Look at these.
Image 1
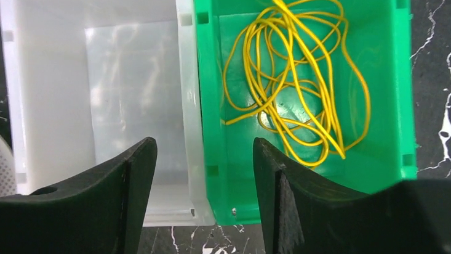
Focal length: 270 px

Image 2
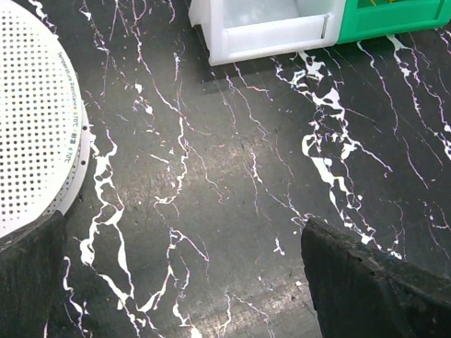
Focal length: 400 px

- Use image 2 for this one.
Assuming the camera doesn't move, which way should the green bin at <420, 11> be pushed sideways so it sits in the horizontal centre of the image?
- Left
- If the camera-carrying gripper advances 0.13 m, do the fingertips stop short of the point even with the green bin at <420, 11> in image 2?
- Yes
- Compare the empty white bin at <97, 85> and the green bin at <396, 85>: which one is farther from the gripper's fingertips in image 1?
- The empty white bin
